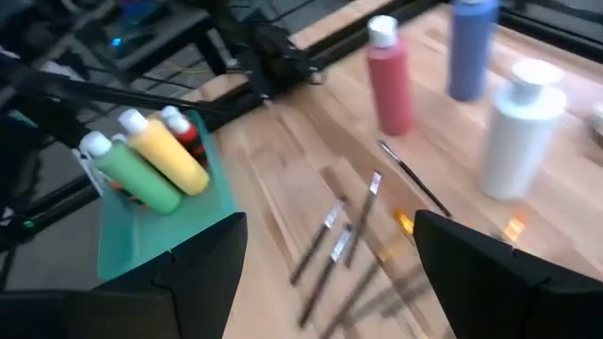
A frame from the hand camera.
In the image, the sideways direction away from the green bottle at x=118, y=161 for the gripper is right.
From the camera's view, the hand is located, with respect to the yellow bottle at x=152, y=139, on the right.
